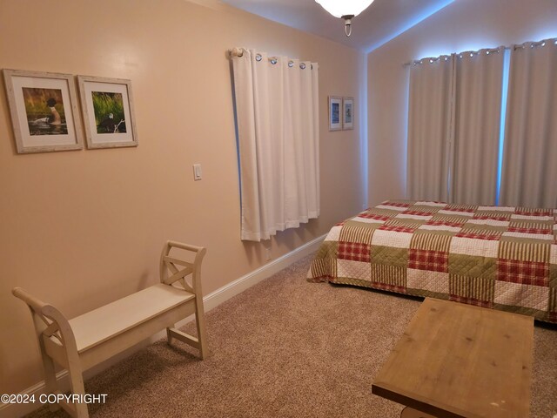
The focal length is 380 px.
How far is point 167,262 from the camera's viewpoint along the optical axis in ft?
7.86

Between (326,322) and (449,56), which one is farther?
(449,56)

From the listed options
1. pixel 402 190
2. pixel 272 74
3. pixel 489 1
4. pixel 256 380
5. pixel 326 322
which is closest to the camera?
pixel 256 380

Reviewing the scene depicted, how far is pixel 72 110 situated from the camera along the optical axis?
201cm

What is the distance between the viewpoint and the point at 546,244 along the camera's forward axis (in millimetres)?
2484

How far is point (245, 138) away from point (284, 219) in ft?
2.89

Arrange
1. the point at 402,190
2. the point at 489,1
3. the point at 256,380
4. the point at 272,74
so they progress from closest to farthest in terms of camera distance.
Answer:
the point at 256,380, the point at 272,74, the point at 489,1, the point at 402,190

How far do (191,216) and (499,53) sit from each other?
12.1ft

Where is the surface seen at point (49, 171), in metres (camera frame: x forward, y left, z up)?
(1.95, 1.17, 0.19)

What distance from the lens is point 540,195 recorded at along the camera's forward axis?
412 cm

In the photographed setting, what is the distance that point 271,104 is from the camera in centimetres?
329

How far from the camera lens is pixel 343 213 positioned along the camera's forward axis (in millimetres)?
4773

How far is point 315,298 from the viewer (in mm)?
3070

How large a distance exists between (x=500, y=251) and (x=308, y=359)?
148 cm

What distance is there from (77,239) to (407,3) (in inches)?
147

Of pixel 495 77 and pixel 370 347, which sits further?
pixel 495 77

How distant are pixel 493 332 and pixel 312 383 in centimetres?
94

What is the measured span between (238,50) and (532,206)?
3.51 meters

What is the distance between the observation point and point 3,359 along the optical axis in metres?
1.84

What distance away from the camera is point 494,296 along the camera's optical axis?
2598mm

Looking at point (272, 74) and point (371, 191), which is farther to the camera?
point (371, 191)

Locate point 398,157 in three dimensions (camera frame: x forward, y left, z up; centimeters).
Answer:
(502, -157, 68)

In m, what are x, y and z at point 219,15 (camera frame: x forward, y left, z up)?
(2.85, 0.44, 1.44)
